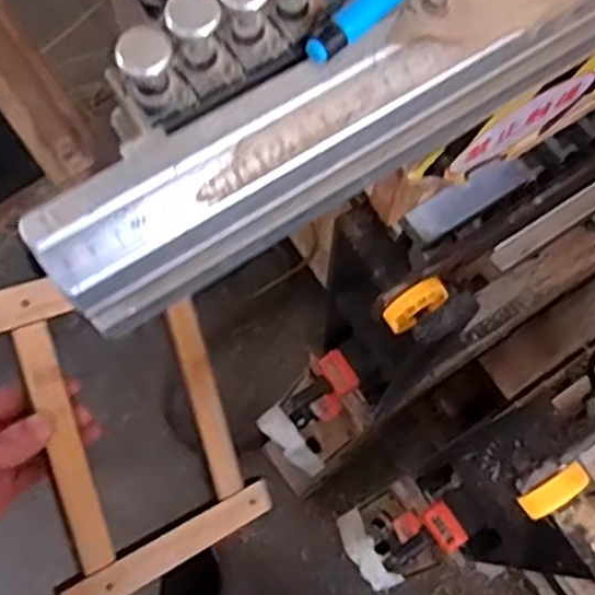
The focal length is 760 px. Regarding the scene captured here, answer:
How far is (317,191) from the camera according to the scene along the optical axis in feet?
1.119

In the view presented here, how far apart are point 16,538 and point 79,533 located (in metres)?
1.008

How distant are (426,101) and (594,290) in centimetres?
143.2

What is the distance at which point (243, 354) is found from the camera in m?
1.568

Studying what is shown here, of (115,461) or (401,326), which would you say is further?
(115,461)

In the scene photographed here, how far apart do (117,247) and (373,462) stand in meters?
1.236

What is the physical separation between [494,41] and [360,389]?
0.738m

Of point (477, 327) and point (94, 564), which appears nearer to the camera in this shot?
point (94, 564)

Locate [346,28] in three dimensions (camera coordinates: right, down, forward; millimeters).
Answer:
(19, -104, 290)

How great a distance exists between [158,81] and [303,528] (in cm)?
129.3

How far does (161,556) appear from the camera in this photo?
593mm

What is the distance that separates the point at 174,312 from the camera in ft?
2.016

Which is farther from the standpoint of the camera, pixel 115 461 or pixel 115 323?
pixel 115 461

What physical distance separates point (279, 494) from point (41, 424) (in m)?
0.974

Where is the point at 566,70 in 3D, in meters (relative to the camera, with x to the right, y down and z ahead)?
(0.143, -0.121, 0.397)

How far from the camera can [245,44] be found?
0.951 feet

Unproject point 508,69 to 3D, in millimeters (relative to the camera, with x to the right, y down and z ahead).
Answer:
(99, -107, 349)

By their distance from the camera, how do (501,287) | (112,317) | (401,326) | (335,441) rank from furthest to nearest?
(335,441) > (501,287) > (401,326) > (112,317)

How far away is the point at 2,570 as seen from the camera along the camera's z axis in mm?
1437

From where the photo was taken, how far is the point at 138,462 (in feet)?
5.076

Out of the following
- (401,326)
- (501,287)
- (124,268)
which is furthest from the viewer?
(501,287)

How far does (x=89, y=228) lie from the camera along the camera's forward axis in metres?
0.277

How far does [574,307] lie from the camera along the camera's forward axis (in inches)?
64.68
